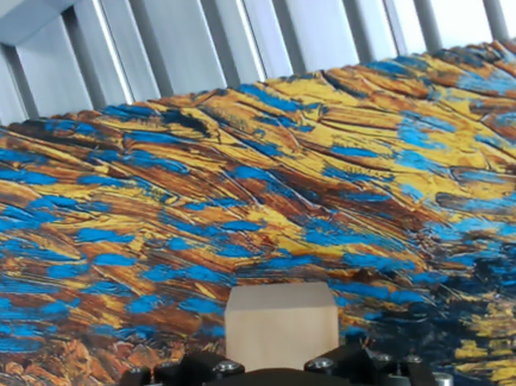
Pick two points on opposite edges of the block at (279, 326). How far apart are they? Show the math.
Real size ≈ 5.9 cm
Edge pixels: (226, 328), (338, 324)
Size in the image = sqrt((338 - 226)^2 + (328 - 324)^2) = 112 px
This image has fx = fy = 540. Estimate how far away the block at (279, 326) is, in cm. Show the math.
Depth = focal length * real size / size in the image = 540 * 5.9 / 112 = 28.4 cm
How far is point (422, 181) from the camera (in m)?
0.34
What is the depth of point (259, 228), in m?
0.34
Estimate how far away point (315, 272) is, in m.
0.34
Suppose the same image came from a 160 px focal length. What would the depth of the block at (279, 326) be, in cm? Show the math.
Depth = focal length * real size / size in the image = 160 * 5.9 / 112 = 8.4 cm
